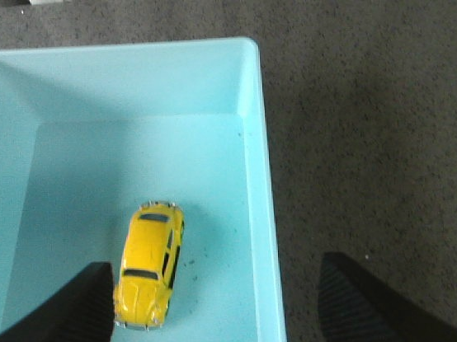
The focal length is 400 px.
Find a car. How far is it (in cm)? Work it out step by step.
Position in the image: (153, 247)
Opposite edges: (136, 328), (159, 201)
Span in pixels = sqrt((159 - 136)**2 + (328 - 201)**2) = 129 px
Real span ~ 10.9 cm
Distance = focal length * real span / span in pixels = 400 * 10.9 / 129 = 33.8 cm
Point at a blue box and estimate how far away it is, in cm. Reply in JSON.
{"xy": [79, 135], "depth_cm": 42.4}
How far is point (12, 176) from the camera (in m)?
0.37
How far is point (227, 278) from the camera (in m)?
0.36
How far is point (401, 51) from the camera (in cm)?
46.0
